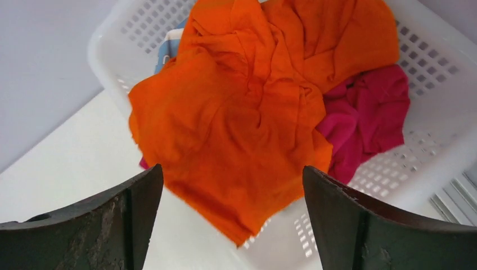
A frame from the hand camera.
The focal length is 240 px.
<question>Which way to the cloth located at (367, 103) from the tool tip, left or right?</question>
<answer>right</answer>
<question>Project the fingertip-to-cloth located at (367, 103) vector onto the approach axis: how long is it?</question>
<answer>11.0cm</answer>
